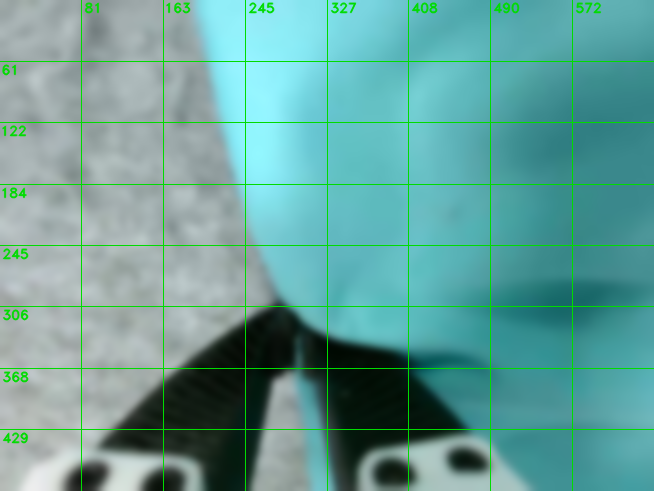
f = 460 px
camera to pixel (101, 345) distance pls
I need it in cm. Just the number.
13.0
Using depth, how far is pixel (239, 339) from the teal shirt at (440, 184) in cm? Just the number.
5.7
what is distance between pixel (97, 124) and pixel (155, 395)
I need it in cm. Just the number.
5.5
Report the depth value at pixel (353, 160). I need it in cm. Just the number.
8.7
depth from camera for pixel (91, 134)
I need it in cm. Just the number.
9.4
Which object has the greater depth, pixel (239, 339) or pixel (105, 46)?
pixel (239, 339)
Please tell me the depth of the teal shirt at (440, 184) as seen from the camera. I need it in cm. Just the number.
8.8
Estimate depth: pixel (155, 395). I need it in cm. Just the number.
9.3
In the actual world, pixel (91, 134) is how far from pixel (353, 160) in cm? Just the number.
5.3
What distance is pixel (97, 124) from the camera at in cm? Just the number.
9.3
